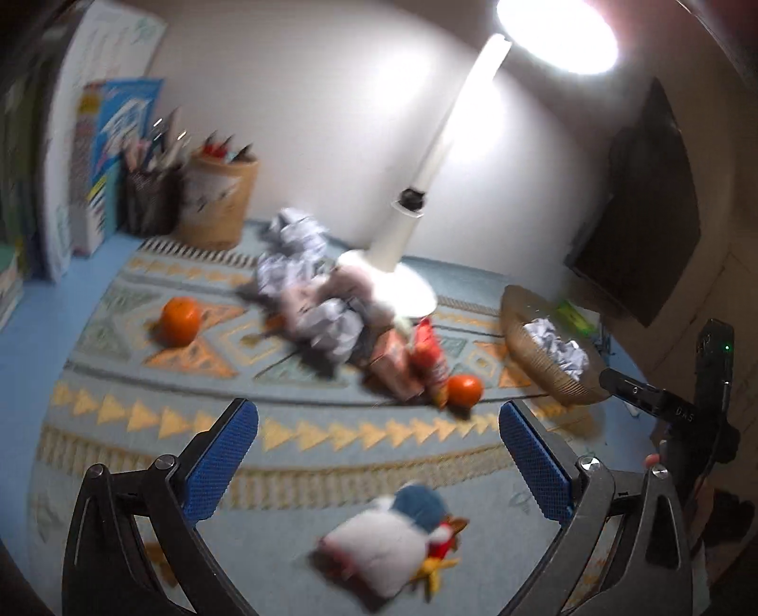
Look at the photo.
[request] If I'm looking through this camera, how far away is the red snack bag at [427, 356]?
A) 51.6 cm
B) 25.8 cm
[reply] B)
[request] Find which of the plush toy at [385, 546] and the small box at [391, 362] lies farther from the camera.
A) the plush toy
B) the small box
[reply] B)
[request] What's the red snack bag at [427, 356]'s width?
A) 2.8 cm
B) 5.7 cm
[reply] A)
